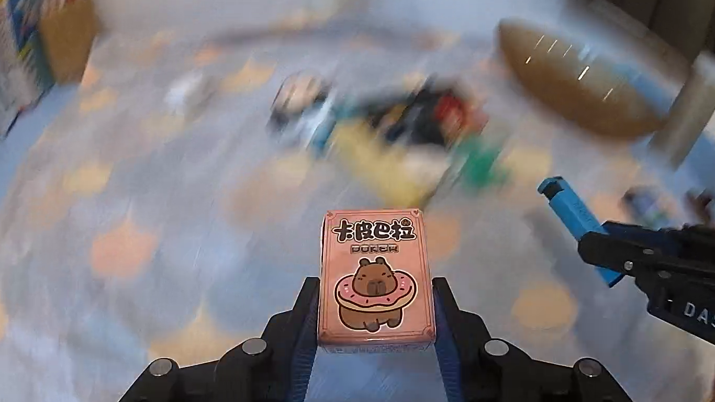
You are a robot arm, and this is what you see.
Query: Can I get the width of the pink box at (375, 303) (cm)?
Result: roughly 3.8 cm
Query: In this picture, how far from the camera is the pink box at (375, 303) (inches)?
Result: roughly 4.1 in
